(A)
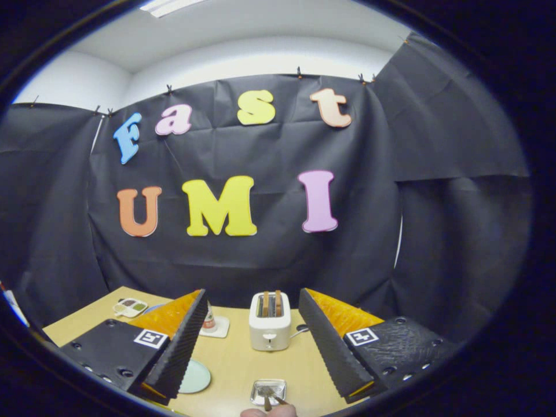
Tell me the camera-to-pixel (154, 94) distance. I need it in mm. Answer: 851
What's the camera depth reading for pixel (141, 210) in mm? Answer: 806
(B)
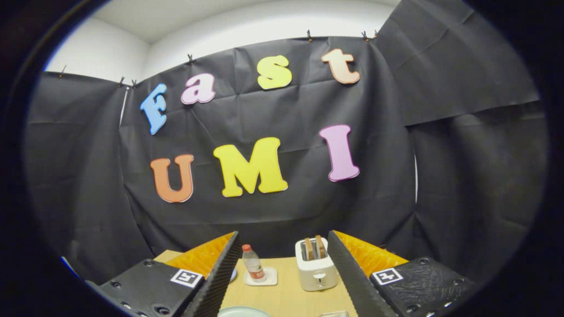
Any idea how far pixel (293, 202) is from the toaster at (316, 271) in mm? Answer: 450
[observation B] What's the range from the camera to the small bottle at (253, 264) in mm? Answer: 517
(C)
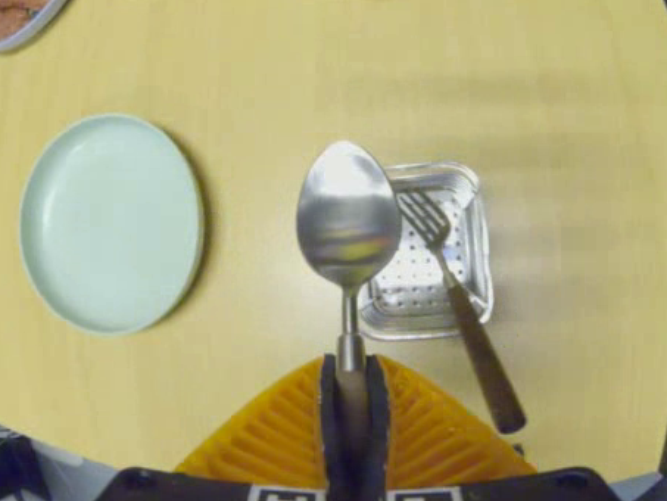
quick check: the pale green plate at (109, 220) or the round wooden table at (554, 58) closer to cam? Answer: round wooden table
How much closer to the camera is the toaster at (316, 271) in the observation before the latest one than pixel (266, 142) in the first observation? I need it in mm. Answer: 421
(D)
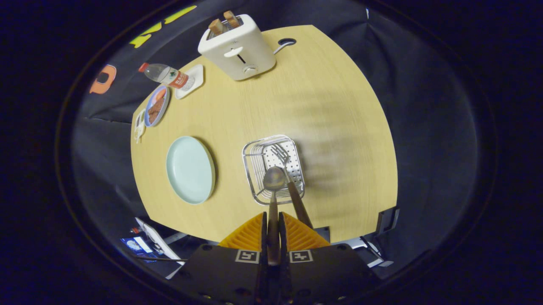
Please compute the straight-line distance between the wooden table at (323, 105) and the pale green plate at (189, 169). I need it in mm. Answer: 398
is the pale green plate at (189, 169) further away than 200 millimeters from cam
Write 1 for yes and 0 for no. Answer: 1
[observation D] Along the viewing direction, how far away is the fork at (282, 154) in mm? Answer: 281
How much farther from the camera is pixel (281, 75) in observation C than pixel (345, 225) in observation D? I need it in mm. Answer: 120
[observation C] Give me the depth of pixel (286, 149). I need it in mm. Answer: 370
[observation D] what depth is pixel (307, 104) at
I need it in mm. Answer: 276
